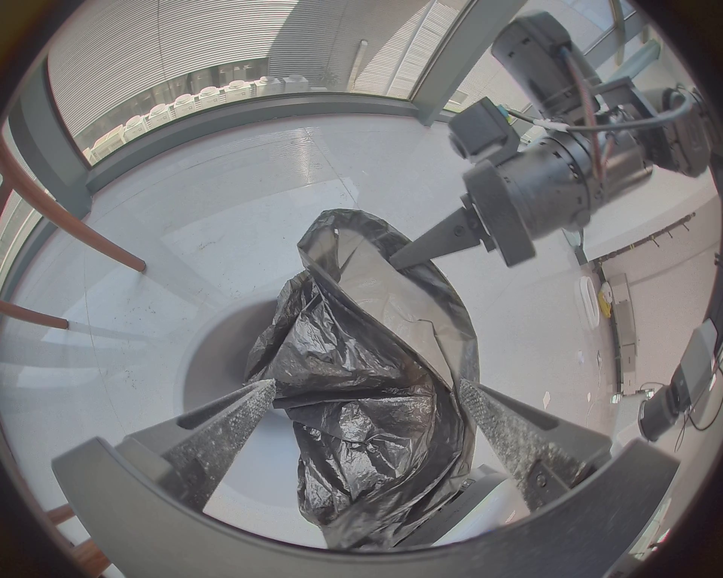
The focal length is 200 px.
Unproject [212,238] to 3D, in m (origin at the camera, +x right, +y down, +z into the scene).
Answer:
(-0.335, -0.115, 0.370)

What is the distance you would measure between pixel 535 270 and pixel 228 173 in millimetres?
1297

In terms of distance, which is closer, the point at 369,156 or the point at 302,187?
the point at 302,187

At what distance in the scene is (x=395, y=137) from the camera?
2.194ft

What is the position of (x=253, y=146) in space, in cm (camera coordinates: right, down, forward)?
(-31.8, -42.5, 45.9)

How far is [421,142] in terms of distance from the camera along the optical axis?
28.33 inches

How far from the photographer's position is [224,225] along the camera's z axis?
15.19 inches

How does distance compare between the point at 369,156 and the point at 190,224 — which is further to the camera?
the point at 369,156

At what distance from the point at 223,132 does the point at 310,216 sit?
1.475 ft

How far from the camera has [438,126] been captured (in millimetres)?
846

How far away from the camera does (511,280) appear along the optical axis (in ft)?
2.189

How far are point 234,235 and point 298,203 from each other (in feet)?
0.566

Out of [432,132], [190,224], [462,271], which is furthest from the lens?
[432,132]

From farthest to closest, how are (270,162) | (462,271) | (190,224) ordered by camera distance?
1. (462,271)
2. (270,162)
3. (190,224)

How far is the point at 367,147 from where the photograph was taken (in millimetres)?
595

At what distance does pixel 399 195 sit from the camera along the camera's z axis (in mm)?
574

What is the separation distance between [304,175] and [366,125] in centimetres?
41.2

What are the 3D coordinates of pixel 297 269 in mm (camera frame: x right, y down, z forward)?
(-140, -43, 419)

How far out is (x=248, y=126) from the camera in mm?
469

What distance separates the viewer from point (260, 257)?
0.398 metres

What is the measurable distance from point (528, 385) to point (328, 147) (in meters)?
1.134

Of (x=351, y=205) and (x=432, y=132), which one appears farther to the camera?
(x=432, y=132)

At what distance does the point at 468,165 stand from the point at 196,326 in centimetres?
121.7
